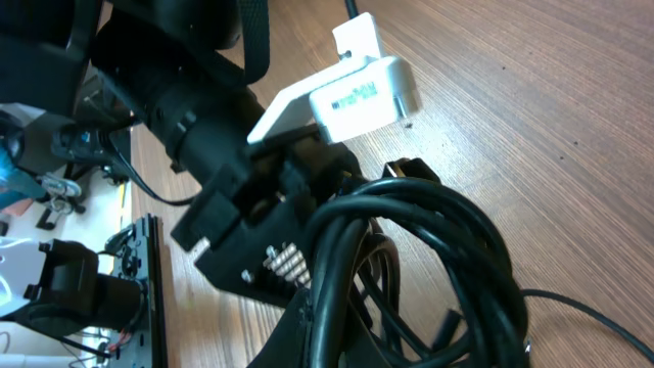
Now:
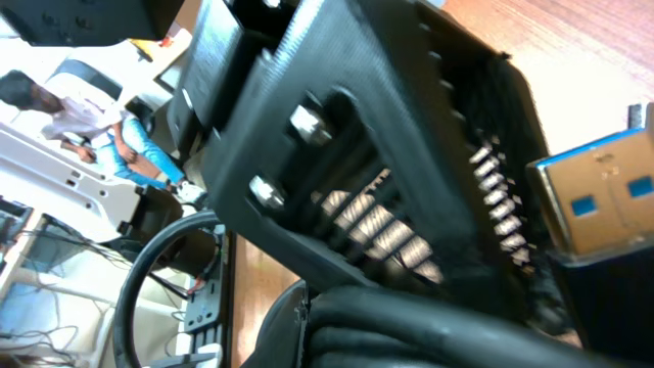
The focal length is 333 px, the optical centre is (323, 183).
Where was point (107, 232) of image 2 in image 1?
[10, 301]
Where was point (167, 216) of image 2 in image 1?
[82, 269]
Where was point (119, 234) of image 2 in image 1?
[26, 301]
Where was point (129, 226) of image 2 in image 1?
[38, 289]
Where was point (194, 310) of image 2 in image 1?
[121, 365]
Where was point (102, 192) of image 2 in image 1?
[0, 260]
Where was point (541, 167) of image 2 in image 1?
moved
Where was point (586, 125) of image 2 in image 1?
[467, 162]
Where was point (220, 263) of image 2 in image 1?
[147, 311]
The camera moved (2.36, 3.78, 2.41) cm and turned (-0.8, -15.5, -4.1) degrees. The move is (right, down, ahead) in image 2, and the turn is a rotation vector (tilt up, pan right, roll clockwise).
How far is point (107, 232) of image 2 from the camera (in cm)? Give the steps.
In image 1: (10, 301)
Lens distortion: small
Without the rotation = (10, 301) rotated by (0.8, 15.5, 4.1) degrees = (143, 260)
Shift in x = 143 - 107 = 36 px
Pixels from centre = 143 - 323 = -180 px
Depth = (focal length * move right - pixels from centre * move ahead) / shift = (333 * 2.36 - (-180) * 2.41) / 36 = (785.88 - (-433.8)) / 36 = 1219.68 / 36 = 33.9 cm
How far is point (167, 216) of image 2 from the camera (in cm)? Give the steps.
In image 1: (82, 269)
Lens distortion: small
Without the rotation = (82, 269) rotated by (0.8, 15.5, 4.1) degrees = (195, 241)
Shift in x = 195 - 167 = 28 px
Pixels from centre = 195 - 323 = -128 px
Depth = (focal length * move right - pixels from centre * move ahead) / shift = (333 * 2.36 - (-128) * 2.41) / 28 = (785.88 - (-308.48)) / 28 = 1094.36 / 28 = 39.1 cm
